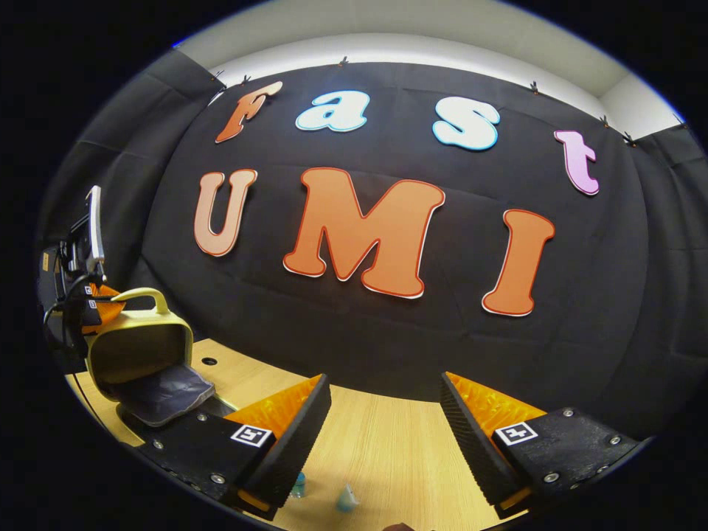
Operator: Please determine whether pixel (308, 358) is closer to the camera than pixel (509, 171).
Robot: nope
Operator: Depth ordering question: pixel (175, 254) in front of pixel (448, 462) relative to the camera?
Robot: nope
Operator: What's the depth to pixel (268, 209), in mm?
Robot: Close to 608 millimetres.
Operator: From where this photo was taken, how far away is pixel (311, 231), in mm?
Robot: Around 571 millimetres.
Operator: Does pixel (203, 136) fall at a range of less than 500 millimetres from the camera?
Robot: nope
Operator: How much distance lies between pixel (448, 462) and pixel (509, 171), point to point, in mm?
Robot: Roughly 769 millimetres.
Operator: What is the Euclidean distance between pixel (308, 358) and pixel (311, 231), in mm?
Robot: Best guess: 376 millimetres.
